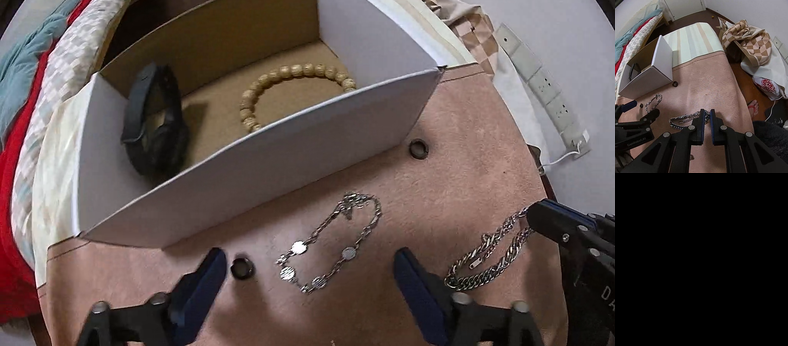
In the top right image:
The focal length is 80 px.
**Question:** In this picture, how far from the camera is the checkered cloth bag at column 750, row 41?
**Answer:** 454 mm

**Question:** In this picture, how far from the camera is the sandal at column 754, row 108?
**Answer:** 437 mm

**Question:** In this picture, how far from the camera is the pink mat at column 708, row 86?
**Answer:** 157 mm

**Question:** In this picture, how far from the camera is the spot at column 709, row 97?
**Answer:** 149 mm

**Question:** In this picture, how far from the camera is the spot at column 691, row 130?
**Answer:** 71 mm

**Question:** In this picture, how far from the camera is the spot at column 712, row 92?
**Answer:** 151 mm

